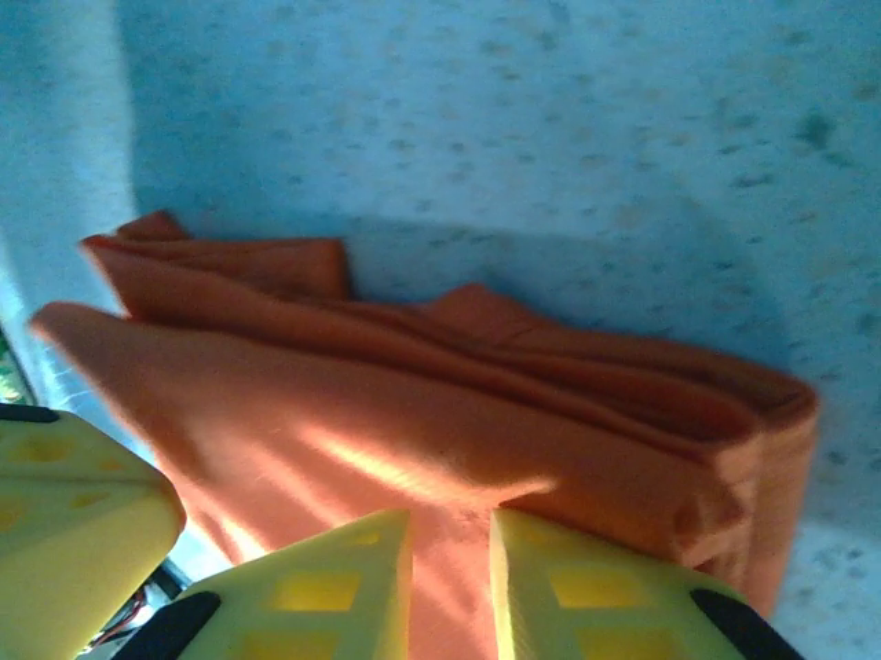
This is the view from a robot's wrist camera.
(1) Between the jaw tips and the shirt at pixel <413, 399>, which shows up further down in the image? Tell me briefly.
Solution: The jaw tips are further down in the image.
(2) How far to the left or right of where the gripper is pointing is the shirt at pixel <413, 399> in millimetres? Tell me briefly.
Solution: Should be 7 millimeters left.
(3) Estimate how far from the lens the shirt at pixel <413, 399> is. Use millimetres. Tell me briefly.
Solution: 98 millimeters.
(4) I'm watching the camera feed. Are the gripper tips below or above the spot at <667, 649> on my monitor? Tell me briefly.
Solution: In the camera image, the gripper tips are above the spot at <667, 649>.
